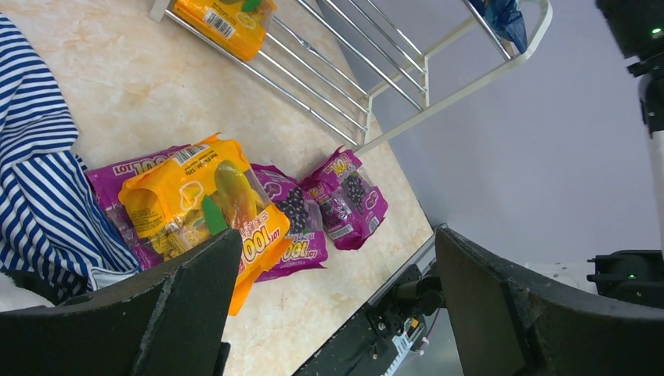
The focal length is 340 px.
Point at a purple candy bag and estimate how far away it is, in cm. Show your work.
Location: (337, 184)
Endpoints: (322, 165), (369, 236)
Apparent span = √((369 - 322)² + (236 - 165)²) = 85 px
Actual span ≈ 14.8 cm
Depth = focal length · actual span / apparent span = 340 · 14.8 / 85 = 59.2 cm
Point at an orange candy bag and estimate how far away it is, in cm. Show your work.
Location: (196, 196)
Endpoints: (164, 258), (265, 193)
Apparent span = √((265 - 164)² + (258 - 193)²) = 120 px
Actual span ≈ 12.8 cm
Depth = focal length · actual span / apparent span = 340 · 12.8 / 120 = 36.3 cm
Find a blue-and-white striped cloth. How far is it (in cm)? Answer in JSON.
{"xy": [61, 242], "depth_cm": 32.6}
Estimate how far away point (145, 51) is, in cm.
49.7
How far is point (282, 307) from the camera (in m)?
0.505
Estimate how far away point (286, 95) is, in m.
0.643
